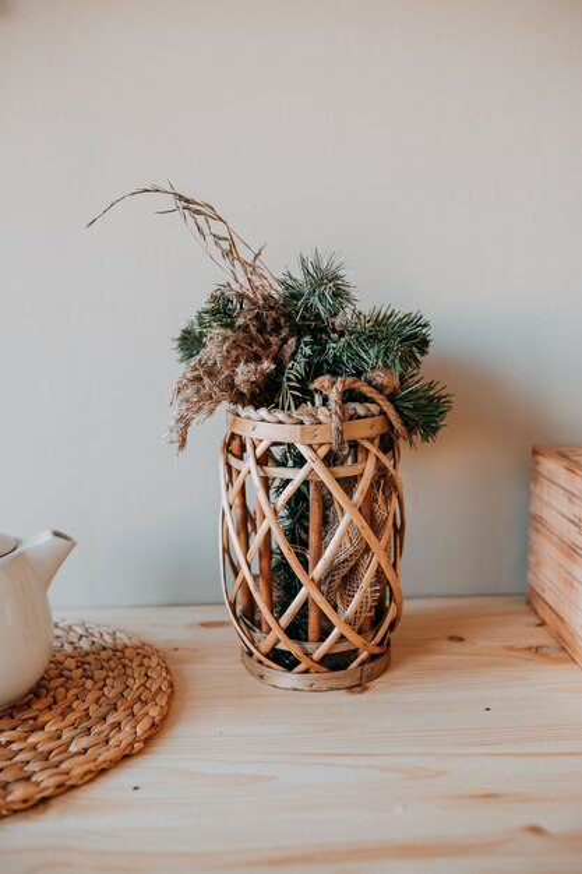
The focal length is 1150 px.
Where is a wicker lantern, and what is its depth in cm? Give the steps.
Location: (335, 538)
Opposite edges: (313, 689), (318, 381)
Size in pixels = sqrt((318 - 313)**2 + (689 - 381)**2) = 308 px
Physical size ~ 26.1 cm
Depth = focal length * physical size / size in pixels = 1150 * 26.1 / 308 = 97.5 cm
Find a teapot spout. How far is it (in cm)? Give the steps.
Location: (48, 553)
Opposite edges: (36, 575), (59, 531)
Size in pixels = sqrt((59 - 36)**2 + (575 - 531)**2) = 50 px
Physical size ~ 4.2 cm
Depth = focal length * physical size / size in pixels = 1150 * 4.2 / 50 = 96.6 cm
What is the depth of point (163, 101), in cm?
109.1
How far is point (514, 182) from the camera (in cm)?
112.1
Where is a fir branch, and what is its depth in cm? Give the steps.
Location: (317, 292)
Opposite edges: (309, 330), (321, 256)
Size in pixels = sqrt((321 - 309)**2 + (330 - 256)**2) = 75 px
Physical size ~ 6.4 cm
Depth = focal length * physical size / size in pixels = 1150 * 6.4 / 75 = 98.1 cm
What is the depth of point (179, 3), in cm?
107.7
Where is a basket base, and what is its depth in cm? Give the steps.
Location: (317, 679)
Opposite edges: (249, 672), (384, 670)
Size in pixels = sqrt((384 - 249)**2 + (672 - 670)**2) = 135 px
Physical size ~ 11.8 cm
Depth = focal length * physical size / size in pixels = 1150 * 11.8 / 135 = 100.5 cm
